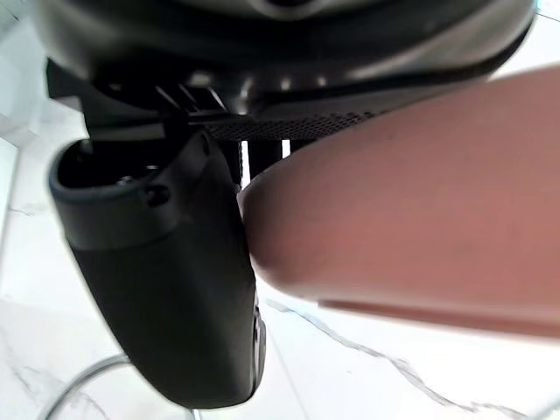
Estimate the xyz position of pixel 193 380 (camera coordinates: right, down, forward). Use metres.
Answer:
(-0.023, 0.041, 0.065)

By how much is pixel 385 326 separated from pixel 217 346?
387mm

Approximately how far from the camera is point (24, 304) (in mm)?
587

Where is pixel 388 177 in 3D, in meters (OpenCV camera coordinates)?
(0.025, -0.009, 0.065)

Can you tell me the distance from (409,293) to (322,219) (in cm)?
3.0

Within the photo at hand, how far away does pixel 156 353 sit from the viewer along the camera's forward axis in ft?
0.197

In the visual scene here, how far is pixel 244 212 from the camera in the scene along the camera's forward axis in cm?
8.4

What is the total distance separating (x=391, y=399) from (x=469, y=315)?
0.365 metres

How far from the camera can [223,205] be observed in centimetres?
6.4

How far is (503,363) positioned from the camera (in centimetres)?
32.8

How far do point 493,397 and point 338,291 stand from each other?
38.9 cm

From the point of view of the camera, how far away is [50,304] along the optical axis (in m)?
0.561

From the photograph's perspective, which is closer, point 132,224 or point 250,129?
point 132,224

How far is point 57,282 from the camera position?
0.580m

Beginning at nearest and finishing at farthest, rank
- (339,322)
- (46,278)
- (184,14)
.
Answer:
(184,14) → (339,322) → (46,278)

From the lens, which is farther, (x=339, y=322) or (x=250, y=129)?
(x=339, y=322)

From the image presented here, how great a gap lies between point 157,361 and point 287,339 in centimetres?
39.7

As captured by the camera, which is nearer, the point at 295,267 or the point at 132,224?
the point at 132,224

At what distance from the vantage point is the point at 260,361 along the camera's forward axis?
90mm

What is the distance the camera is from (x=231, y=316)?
0.065m

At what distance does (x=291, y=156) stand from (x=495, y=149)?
48 mm

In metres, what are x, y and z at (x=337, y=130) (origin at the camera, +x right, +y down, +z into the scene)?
(0.015, -0.024, 0.076)

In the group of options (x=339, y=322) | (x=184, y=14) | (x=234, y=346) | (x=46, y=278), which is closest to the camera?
(x=184, y=14)
